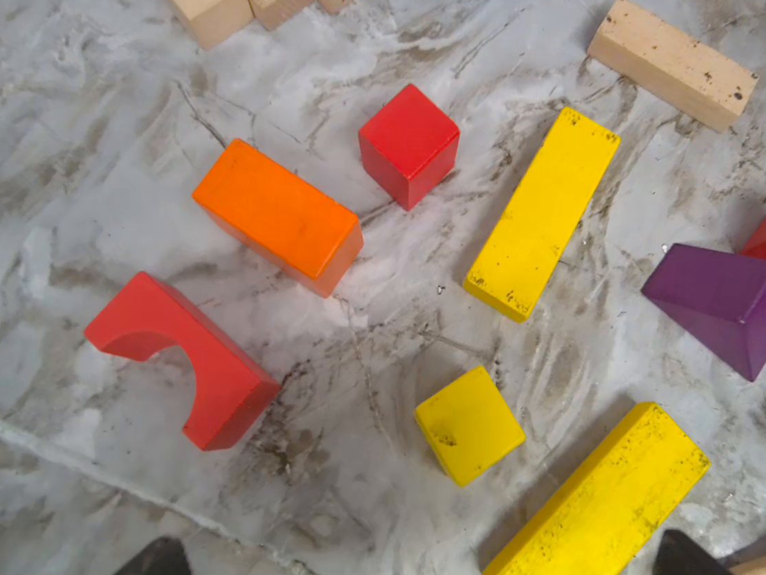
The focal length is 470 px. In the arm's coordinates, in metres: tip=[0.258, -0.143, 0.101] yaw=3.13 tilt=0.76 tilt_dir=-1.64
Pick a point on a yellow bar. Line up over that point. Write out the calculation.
Yellow bar: at (592, 525)
Spot straight below the gripper: (409, 502)
Gap right in the picture ~ 0.063 m
Gap up in the picture ~ -0.005 m
Picture right, in the arm's axes = (cos(yaw), sin(yaw)) = (cos(3.13), sin(3.13)) = (-1.000, 0.012)
Picture up, in the arm's axes = (-sin(yaw), cos(yaw)) = (-0.012, -1.000)
Move = gap right * picture right + gap up * picture up = 0.063 * (-1.000, 0.012) + (-0.005) * (-0.012, -1.000) = (-0.063, 0.006) m
Target = tip + move = (0.258, -0.143) + (-0.063, 0.006) = (0.195, -0.137) m
Length of the move = sqrt((-0.063)**2 + 0.006**2) = 0.063 m
Lined up before moving (within 0.02 m)? 0.063 >= 0.02, so no
